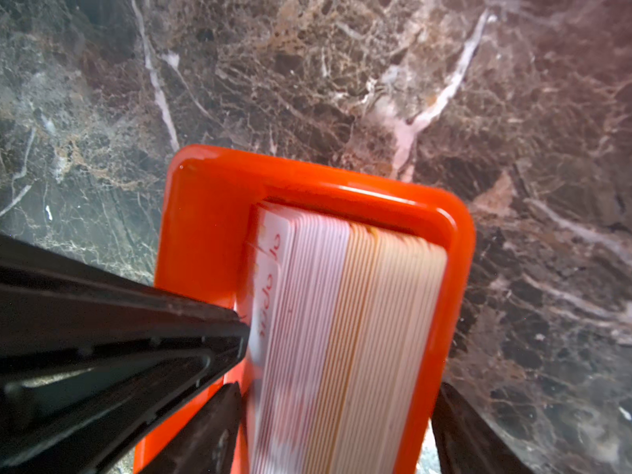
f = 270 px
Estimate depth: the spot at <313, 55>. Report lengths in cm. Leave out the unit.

11.7

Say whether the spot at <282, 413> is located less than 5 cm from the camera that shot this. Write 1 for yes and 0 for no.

0

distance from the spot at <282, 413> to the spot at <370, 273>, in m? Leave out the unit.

0.049

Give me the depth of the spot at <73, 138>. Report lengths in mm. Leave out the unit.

172

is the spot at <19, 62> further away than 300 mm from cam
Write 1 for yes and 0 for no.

0

